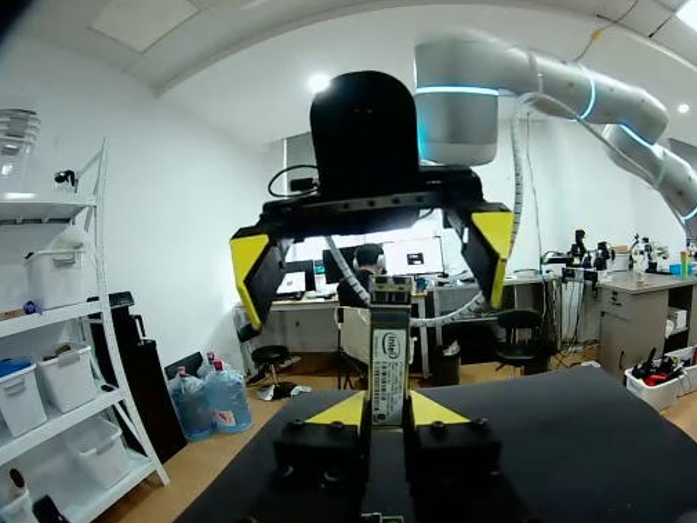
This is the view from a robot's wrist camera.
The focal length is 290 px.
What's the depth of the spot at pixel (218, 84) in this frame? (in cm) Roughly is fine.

184 centimetres

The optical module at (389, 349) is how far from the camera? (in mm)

95 millimetres

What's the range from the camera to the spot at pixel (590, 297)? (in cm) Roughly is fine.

191 centimetres

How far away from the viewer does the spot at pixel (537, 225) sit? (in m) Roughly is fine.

2.45 metres

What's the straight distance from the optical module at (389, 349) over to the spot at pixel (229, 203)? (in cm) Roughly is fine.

298 centimetres

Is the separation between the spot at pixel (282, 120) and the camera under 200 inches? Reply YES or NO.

YES

